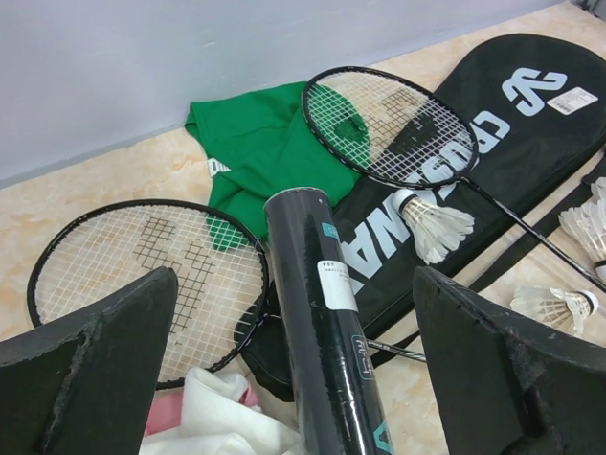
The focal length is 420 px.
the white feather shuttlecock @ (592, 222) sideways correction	314 mm right
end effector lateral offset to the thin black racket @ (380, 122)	112 mm right
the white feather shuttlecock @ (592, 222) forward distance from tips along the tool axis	199 mm
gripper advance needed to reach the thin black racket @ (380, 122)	364 mm
